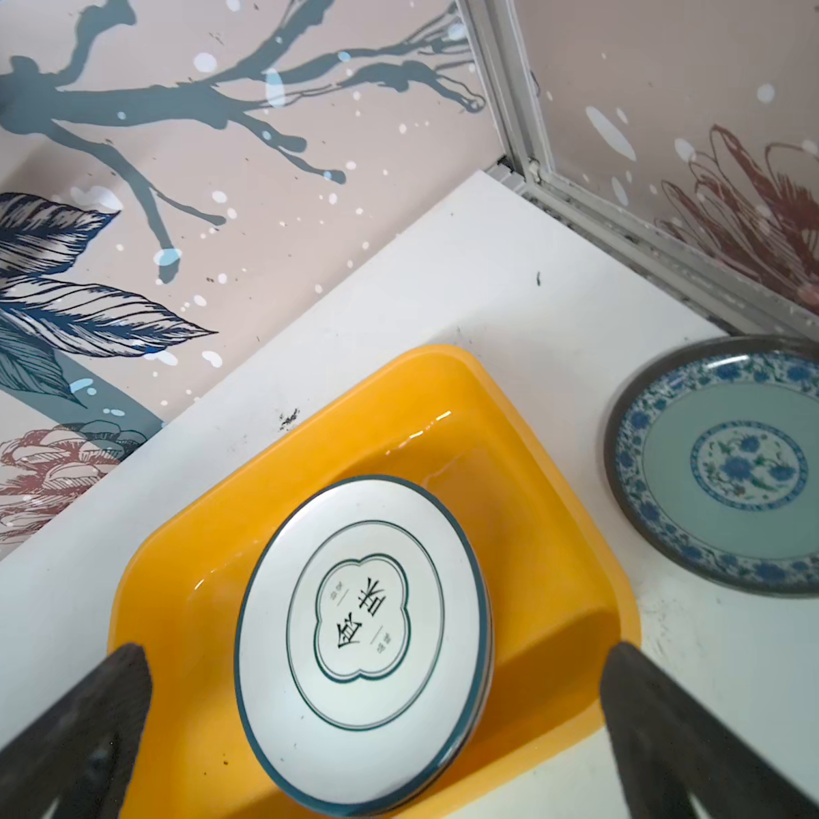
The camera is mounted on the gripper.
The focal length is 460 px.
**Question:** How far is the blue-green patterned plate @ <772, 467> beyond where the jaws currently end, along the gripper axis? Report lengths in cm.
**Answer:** About 16.2 centimetres.

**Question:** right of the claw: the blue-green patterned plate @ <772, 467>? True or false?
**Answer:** True.

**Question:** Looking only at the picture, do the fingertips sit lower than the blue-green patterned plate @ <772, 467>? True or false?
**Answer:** True.

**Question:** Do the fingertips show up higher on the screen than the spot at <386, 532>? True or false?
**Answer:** False.

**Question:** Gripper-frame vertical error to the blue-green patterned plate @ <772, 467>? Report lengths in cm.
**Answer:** Down by 6.1 centimetres.

